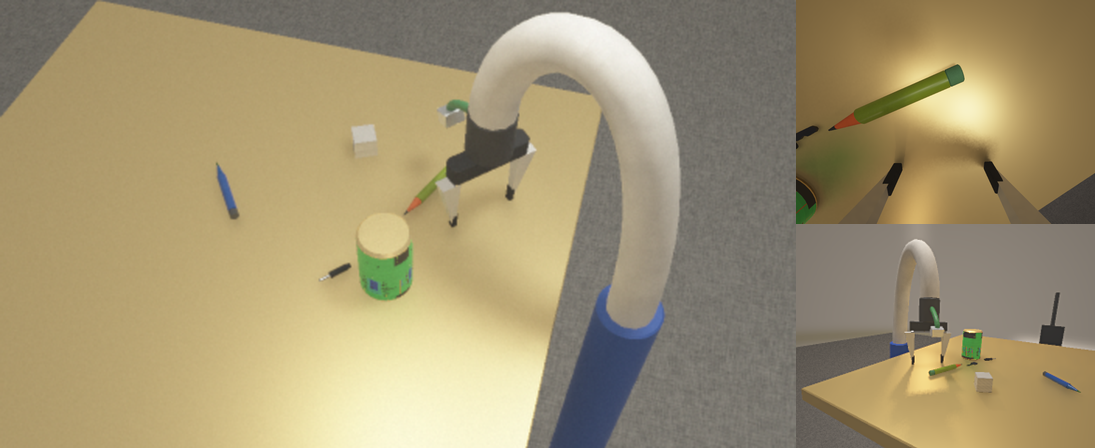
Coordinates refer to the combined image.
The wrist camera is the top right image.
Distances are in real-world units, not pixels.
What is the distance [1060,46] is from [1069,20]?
0.067 feet

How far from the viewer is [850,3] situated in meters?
0.09

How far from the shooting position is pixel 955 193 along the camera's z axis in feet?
0.45

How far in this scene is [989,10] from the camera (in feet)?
0.31

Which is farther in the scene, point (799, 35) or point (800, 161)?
point (800, 161)

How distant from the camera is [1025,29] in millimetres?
98

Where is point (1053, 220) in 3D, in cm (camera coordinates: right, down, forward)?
(131.9, 131.9, 139.0)

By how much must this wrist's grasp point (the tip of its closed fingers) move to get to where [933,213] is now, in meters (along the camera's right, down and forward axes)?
(-0.013, 0.069, 0.018)

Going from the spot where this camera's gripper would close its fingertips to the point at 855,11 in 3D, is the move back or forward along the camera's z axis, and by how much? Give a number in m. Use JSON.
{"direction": "back", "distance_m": 0.035}

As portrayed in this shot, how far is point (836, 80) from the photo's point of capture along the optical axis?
10.3 centimetres

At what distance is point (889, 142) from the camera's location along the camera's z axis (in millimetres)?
119

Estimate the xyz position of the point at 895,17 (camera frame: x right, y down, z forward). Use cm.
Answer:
(-4.1, -7.7, 9.3)

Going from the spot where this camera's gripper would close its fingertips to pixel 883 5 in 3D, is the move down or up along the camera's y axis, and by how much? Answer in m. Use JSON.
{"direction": "up", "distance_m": 0.145}

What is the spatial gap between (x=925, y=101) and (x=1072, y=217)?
2.40 m

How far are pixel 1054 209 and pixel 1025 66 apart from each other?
210.8cm

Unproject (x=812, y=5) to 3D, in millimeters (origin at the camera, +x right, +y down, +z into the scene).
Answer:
(-105, -84, 90)

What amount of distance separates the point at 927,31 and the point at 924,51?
0.051ft

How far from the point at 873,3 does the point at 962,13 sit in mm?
71

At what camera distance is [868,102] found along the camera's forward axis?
109mm

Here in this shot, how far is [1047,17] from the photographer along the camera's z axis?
96 mm

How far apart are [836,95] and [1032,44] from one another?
0.18 m

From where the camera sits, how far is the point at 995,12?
94 millimetres

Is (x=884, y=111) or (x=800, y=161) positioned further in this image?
(x=800, y=161)

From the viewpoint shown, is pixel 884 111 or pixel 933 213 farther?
pixel 933 213

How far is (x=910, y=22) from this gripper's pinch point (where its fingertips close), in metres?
0.14
